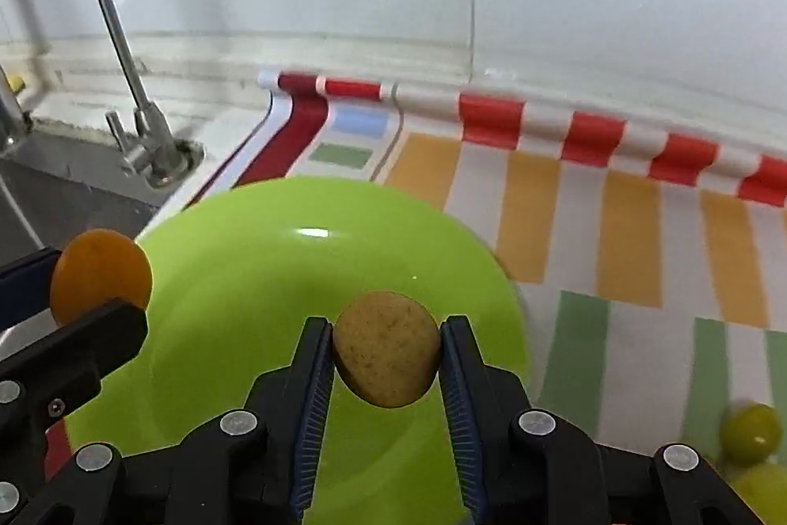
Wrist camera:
If someone blew on the lime-green plate located at (257, 260) from the side facing the middle of the photo, which way would it drift in the image, left or right? left
After spinning the image half a turn, is the striped cloth located at (684, 275) on the right-hand side? no
The lime-green plate located at (257, 260) would vanish from the frame earliest under a pan in which direction, right or left? right
